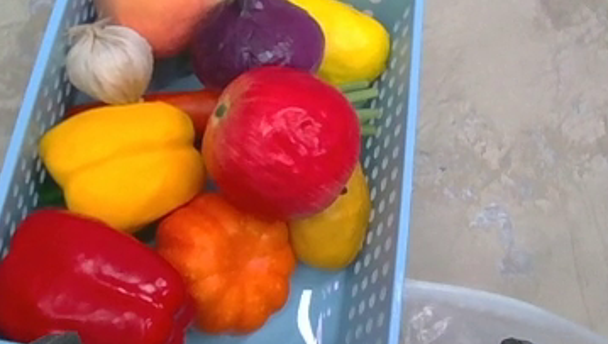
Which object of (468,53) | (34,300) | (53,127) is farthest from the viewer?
(468,53)

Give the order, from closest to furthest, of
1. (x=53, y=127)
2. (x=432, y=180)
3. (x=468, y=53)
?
(x=53, y=127), (x=432, y=180), (x=468, y=53)

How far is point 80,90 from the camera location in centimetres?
41.8

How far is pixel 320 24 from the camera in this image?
472mm

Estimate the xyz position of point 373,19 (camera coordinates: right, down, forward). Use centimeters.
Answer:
(4.6, -10.0, 49.3)

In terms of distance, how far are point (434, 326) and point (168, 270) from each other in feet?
0.66

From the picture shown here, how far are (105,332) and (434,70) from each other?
33.4 centimetres

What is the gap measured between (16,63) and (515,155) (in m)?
0.35

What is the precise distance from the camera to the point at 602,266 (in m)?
0.53

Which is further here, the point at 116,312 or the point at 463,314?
the point at 463,314

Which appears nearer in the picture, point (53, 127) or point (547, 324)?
point (53, 127)

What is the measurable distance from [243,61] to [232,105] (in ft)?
0.17

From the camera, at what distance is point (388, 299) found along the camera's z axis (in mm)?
388

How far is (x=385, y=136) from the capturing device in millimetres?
459

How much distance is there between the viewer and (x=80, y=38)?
41.8cm

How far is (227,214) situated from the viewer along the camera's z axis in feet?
1.31

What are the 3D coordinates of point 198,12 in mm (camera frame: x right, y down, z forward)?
(-62, -94, 445)

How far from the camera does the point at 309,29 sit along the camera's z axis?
16.81 inches

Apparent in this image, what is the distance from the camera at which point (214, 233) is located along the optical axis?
391mm

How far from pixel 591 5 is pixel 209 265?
0.44 m

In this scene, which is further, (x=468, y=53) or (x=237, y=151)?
(x=468, y=53)

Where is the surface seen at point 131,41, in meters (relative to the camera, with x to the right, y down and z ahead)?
(-0.096, -0.072, 0.416)

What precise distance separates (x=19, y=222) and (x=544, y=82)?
0.41 metres
